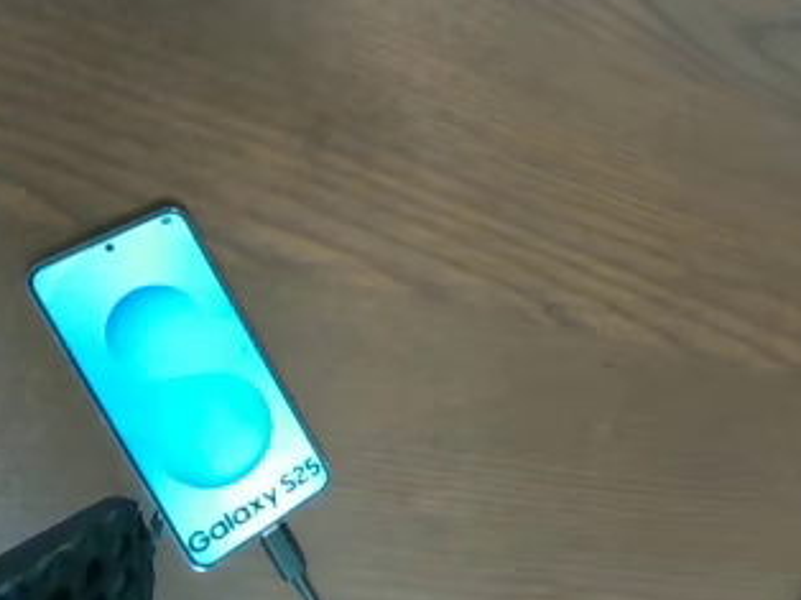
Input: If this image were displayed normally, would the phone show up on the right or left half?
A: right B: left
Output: B: left
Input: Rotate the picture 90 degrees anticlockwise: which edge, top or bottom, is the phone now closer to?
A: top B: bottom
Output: B: bottom
